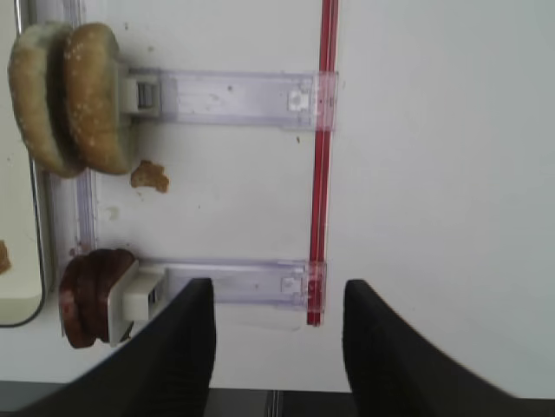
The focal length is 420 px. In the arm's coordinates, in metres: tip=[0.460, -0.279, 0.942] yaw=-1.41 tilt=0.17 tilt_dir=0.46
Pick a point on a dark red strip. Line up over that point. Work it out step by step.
Dark red strip: at (316, 282)
Going straight down, the gripper lands at: (290, 188)
Offset right in the image ≈ 0.020 m
Offset up in the image ≈ -0.071 m
Image right, in the arm's axes = (cos(yaw), sin(yaw)) = (cos(-1.41), sin(-1.41)) = (0.160, -0.987)
Image up, in the arm's axes = (-sin(yaw), cos(yaw)) = (0.987, 0.160)
Move = offset right × image right + offset up × image up = 0.020 × (0.160, -0.987) + (-0.071) × (0.987, 0.160) = (-0.067, -0.031) m
Target = tip + move = (0.460, -0.279) + (-0.067, -0.031) = (0.393, -0.310) m
Distance to move = √((-0.067)² + (-0.031)²) = 0.074 m
Lined up before the move (within 0.02 m)? 0.074 ≥ 0.02, so no
